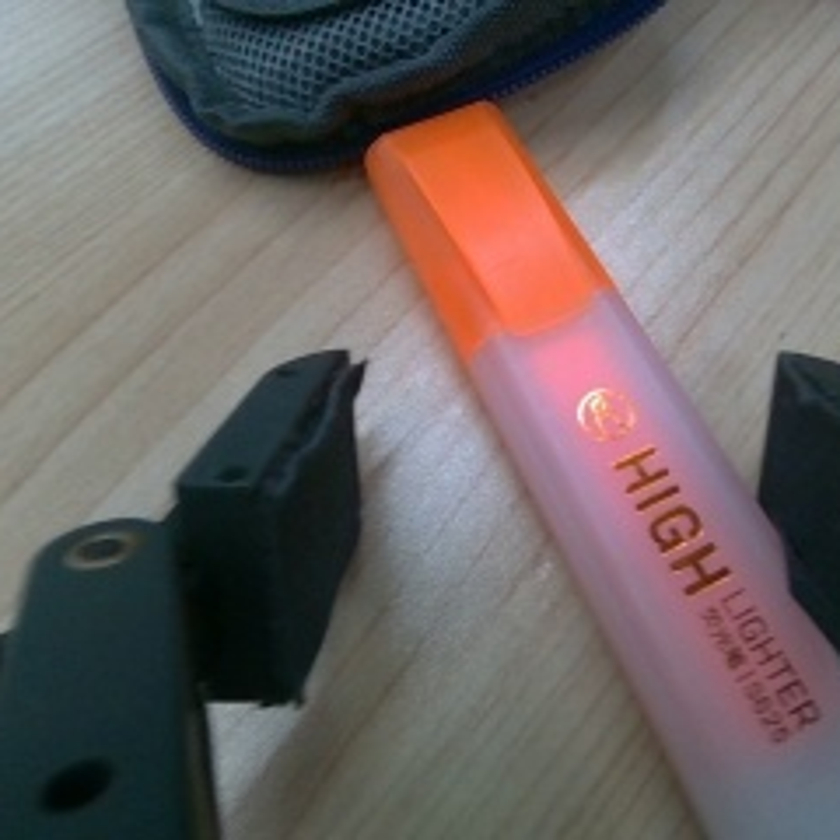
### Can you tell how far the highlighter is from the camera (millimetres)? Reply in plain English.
Estimated at 84 millimetres.

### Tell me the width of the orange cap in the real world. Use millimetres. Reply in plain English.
23 millimetres, roughly.

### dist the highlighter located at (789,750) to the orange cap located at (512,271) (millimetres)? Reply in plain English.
roughly 69 millimetres

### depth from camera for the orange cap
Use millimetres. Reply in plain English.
That's 107 millimetres.

